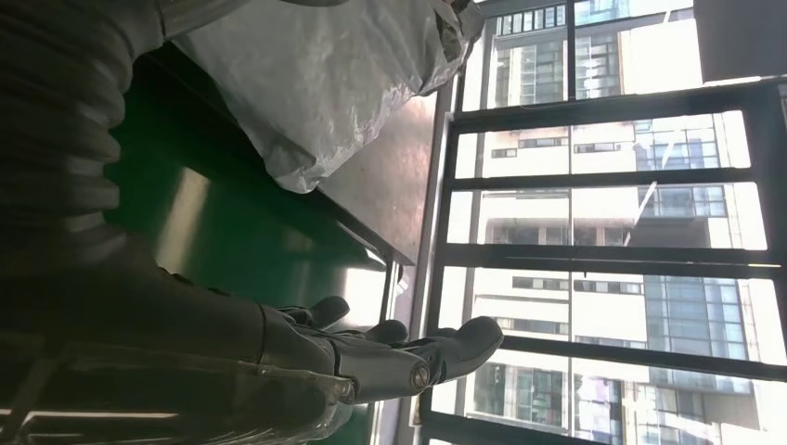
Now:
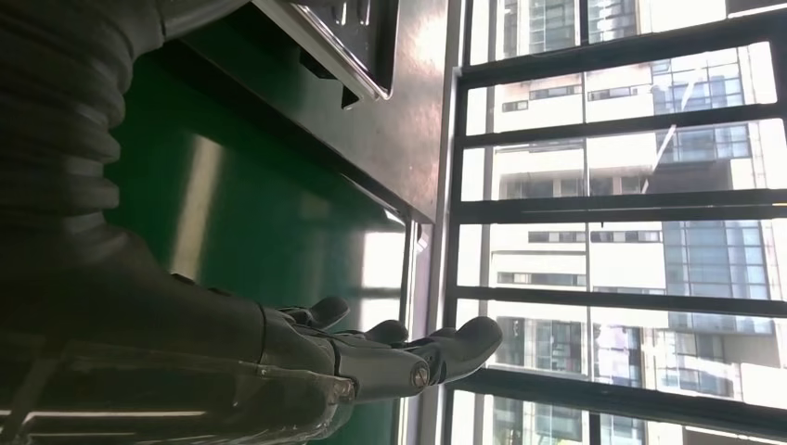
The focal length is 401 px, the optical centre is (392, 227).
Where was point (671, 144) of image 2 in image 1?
[652, 199]
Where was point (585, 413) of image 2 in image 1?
out of view
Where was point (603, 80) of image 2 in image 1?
[589, 134]
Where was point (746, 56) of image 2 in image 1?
[721, 122]
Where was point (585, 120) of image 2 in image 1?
[570, 171]
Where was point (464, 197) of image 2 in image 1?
[450, 239]
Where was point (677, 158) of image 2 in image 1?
[657, 214]
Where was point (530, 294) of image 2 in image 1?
[511, 340]
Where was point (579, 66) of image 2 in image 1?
[566, 120]
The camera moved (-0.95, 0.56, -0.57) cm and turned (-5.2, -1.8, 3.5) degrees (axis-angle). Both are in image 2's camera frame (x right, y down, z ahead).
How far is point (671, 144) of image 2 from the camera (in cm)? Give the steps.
In image 1: (652, 199)
Lens distortion: small
Corrected for the turn = (652, 199) rotated by (5.2, 1.8, -3.5) degrees = (670, 144)
Shift in x = 670 - 671 = -1 px, too small to triangulate
Depth by eye: about 252.9 cm
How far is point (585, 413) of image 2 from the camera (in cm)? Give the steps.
In image 1: out of view, so can't triangulate
Depth by eye: about 239.7 cm
